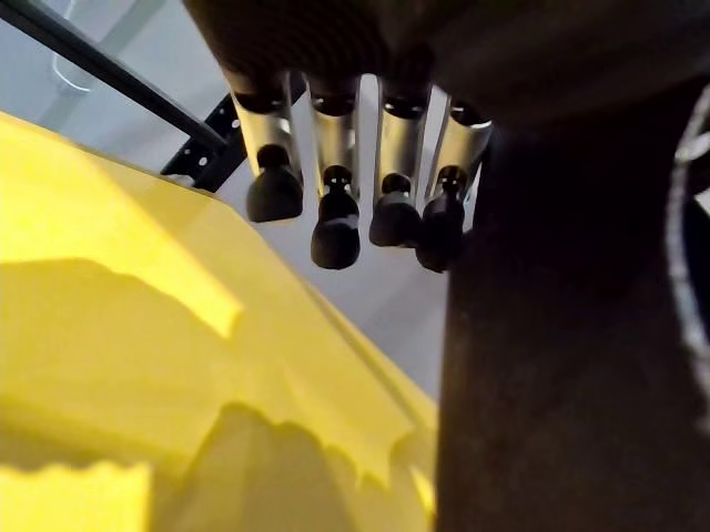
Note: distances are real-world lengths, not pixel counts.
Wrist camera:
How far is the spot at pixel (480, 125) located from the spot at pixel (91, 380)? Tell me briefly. 117 mm or so.
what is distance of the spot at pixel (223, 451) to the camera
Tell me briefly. Roughly 137 mm from the viewpoint.
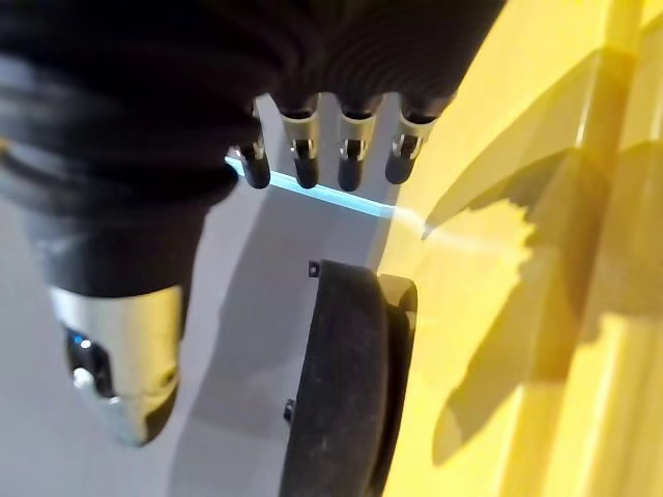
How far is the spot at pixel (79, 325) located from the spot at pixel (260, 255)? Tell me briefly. 600 mm or so.
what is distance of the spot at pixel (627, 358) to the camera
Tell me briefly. Roughly 83 mm from the viewpoint.
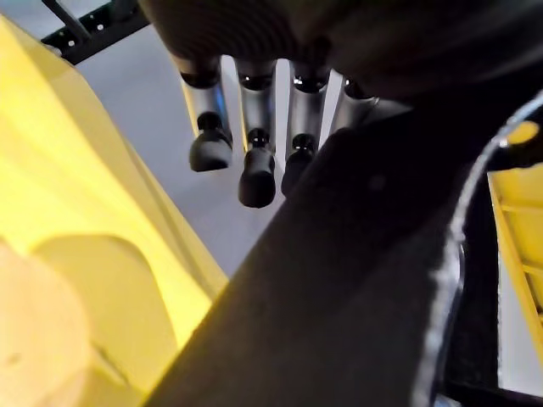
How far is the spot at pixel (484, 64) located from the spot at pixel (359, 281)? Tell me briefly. 72 mm or so.
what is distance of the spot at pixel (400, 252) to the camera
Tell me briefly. Roughly 80 mm from the viewpoint.
